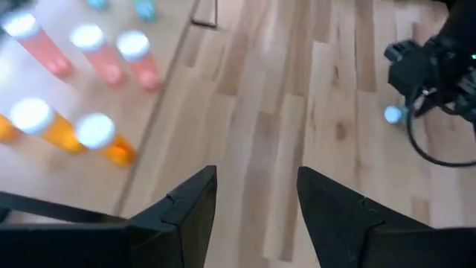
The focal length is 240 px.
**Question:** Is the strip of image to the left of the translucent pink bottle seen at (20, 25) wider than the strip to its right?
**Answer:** no

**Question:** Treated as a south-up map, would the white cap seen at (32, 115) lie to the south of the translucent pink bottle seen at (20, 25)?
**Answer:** no

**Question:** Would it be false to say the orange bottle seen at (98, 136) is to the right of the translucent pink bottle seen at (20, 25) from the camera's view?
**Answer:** no

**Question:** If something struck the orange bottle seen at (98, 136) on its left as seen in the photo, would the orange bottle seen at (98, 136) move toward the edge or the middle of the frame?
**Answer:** the middle

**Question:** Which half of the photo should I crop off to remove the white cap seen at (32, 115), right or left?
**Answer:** left

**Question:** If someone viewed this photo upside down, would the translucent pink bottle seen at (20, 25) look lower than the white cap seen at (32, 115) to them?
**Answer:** yes

